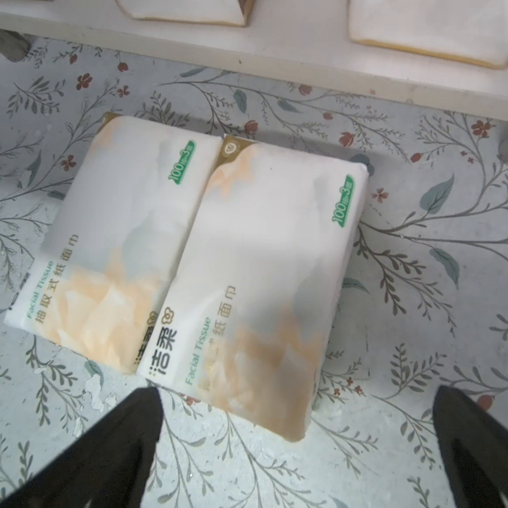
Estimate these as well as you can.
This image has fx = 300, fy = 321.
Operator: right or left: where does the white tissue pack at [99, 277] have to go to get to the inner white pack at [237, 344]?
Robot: Right
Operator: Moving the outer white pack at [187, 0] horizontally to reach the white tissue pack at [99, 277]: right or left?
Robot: Left
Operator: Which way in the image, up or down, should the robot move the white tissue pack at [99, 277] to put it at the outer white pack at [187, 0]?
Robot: Up
